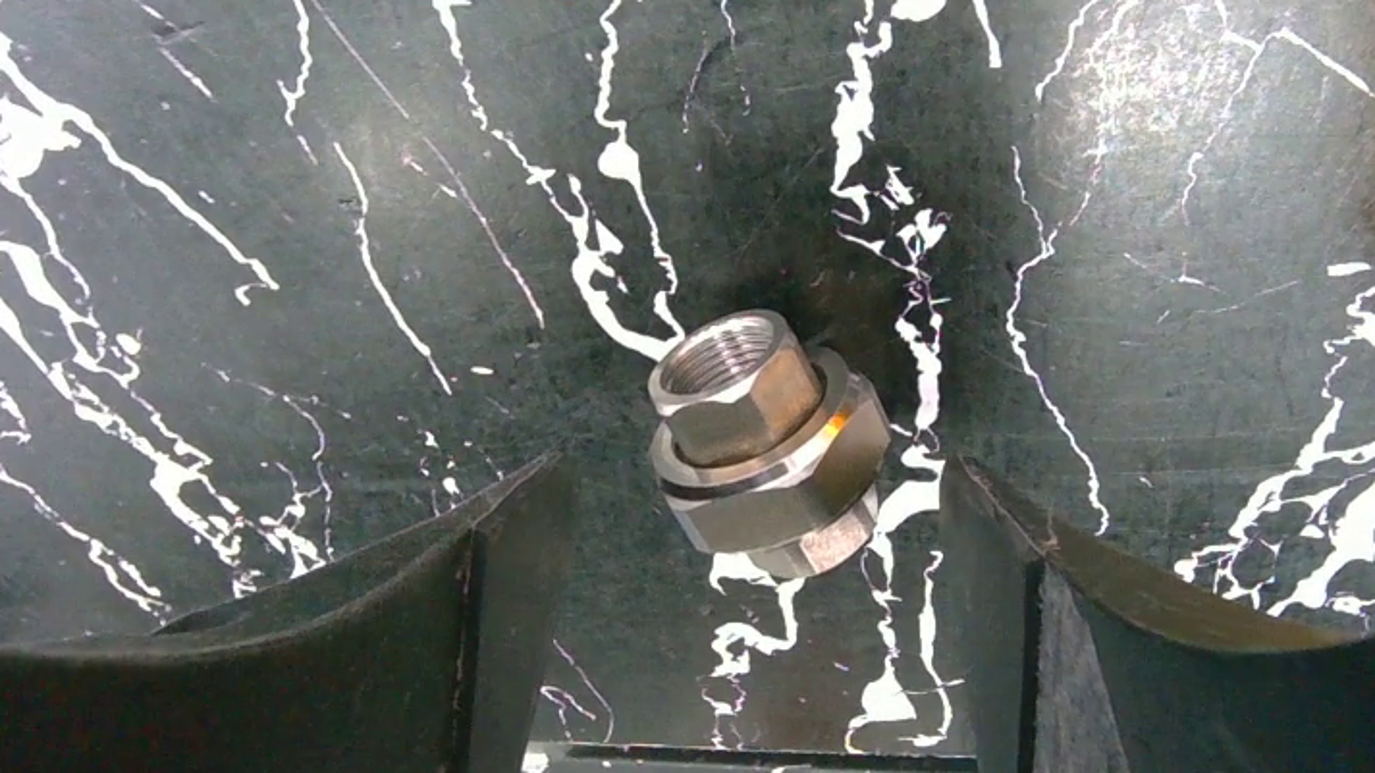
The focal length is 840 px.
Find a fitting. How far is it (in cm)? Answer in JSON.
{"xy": [770, 436], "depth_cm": 13.3}
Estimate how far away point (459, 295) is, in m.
0.162
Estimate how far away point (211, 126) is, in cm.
14.7
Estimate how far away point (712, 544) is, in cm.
13.7
